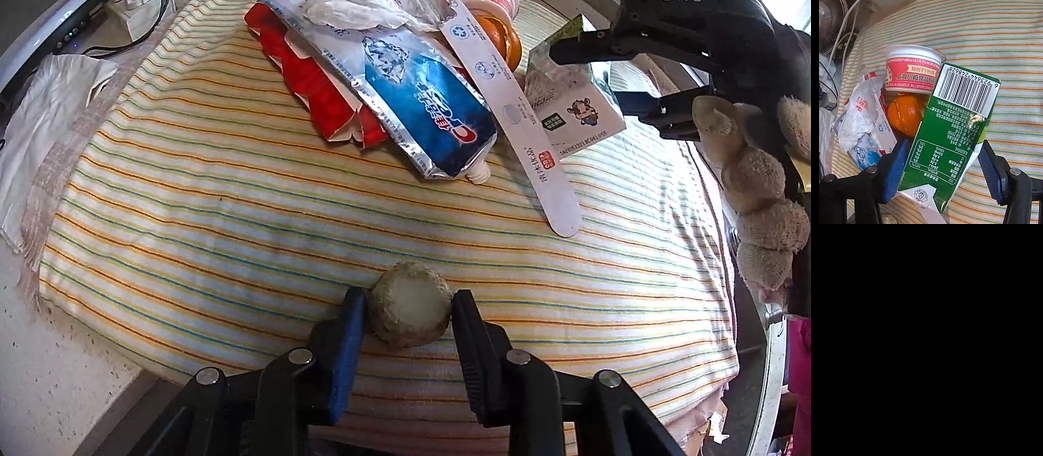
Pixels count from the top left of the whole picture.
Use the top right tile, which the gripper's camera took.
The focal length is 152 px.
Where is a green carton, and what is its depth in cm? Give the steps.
Position in the image: (952, 127)
Edge pixels: (917, 130), (978, 155)
Size in the image = √((978 - 917)² + (155 - 130)²) = 66 px
Actual size ≈ 4.5 cm
Depth = focal length · actual size / size in the image = 152 · 4.5 / 66 = 10.4 cm
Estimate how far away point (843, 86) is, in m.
0.315
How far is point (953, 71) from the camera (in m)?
0.101
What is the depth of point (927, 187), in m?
0.095
